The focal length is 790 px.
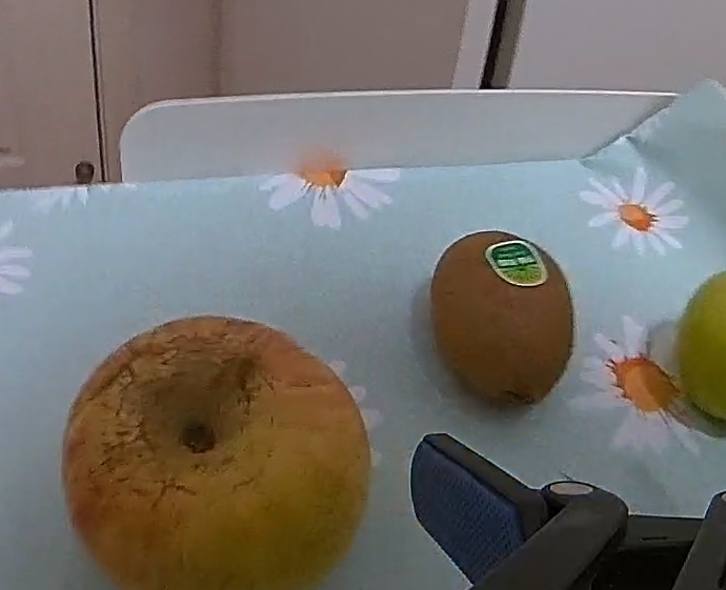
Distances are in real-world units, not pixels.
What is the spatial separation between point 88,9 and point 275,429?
1095mm

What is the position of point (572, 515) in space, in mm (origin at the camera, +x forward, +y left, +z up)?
(98, -28, -28)

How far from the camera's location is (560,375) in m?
0.248

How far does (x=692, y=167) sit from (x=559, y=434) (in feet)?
0.536

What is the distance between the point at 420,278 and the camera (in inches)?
11.60

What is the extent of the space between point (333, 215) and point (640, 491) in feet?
0.518

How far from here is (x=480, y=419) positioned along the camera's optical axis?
25.0 centimetres

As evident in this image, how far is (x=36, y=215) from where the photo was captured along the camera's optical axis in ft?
0.928

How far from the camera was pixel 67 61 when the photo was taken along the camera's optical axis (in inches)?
44.15

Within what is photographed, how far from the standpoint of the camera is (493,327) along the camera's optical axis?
9.44 inches

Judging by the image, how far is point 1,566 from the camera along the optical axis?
183mm

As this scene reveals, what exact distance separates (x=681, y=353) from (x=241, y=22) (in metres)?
0.850

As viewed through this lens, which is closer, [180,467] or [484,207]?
[180,467]

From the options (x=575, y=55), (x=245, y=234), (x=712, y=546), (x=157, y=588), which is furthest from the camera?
(x=575, y=55)

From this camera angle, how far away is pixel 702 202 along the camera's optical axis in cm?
33.7

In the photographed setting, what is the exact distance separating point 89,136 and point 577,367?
3.707ft

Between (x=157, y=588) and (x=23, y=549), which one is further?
(x=23, y=549)

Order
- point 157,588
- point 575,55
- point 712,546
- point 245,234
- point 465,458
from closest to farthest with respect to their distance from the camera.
point 712,546, point 465,458, point 157,588, point 245,234, point 575,55

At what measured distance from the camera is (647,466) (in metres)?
0.245

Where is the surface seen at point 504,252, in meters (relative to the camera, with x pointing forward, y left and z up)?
(0.255, -0.047, 0.013)

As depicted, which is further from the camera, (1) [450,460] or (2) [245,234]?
(2) [245,234]

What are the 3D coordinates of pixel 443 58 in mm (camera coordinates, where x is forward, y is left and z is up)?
(421, -48, 129)

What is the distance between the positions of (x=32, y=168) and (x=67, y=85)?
177 mm
